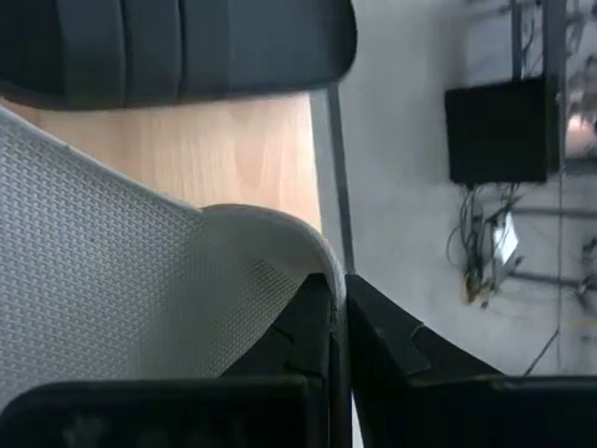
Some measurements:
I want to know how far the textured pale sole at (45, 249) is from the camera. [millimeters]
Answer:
108 mm
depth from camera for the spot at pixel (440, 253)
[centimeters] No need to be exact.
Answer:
259 cm
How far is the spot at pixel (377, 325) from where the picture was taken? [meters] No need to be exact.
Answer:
0.07 m
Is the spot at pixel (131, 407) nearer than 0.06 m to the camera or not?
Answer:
Yep
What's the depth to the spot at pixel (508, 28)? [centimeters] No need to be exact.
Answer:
310 cm
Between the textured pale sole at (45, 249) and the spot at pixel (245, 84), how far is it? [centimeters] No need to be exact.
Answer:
14 cm
